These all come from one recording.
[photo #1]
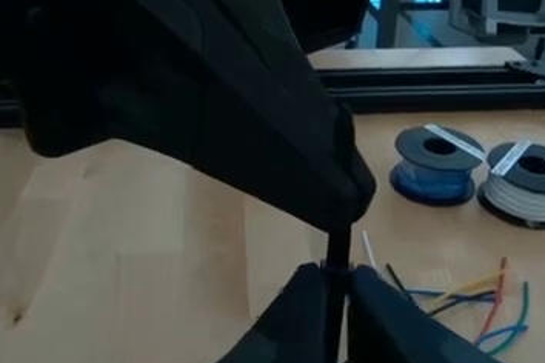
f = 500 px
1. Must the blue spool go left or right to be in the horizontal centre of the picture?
left
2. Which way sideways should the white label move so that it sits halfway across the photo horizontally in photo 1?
left
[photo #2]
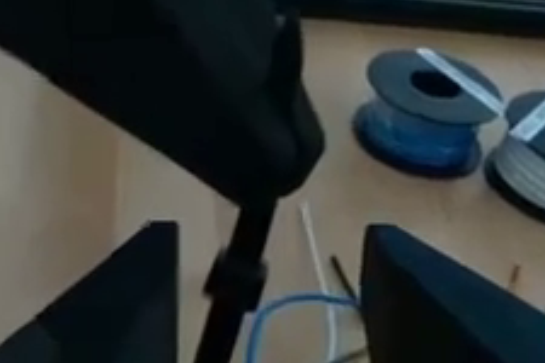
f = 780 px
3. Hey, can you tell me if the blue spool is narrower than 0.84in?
No.
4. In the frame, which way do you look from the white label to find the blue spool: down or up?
down
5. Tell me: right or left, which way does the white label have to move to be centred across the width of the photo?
left
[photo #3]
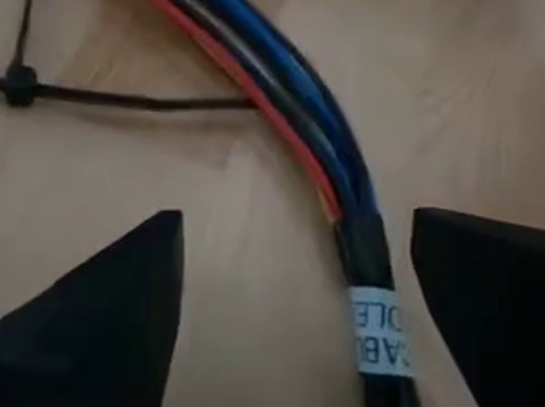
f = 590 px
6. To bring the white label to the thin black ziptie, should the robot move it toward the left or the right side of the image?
left
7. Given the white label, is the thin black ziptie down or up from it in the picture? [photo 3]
up
